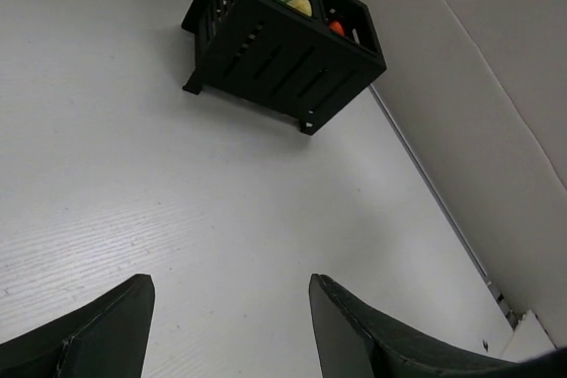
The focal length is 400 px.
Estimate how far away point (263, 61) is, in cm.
40.9
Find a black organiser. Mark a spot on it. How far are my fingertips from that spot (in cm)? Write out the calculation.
Where the fingertips would meet: pixel (230, 282), depth ≈ 14.9 cm
Black organiser: pixel (277, 58), depth ≈ 40.8 cm
Forward = object depth − fingertip depth = 40.8 − 14.9 = 25.9 cm
Right of the fingertips ≈ 3.9 cm
Down from the fingertips ≈ -20.3 cm
Straight-line distance = √(forward² + right² + down²) = √(25.9² + 3.9² + (-20.3)²) = 33.1 cm
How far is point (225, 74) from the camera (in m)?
0.42
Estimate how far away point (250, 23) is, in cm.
36.8
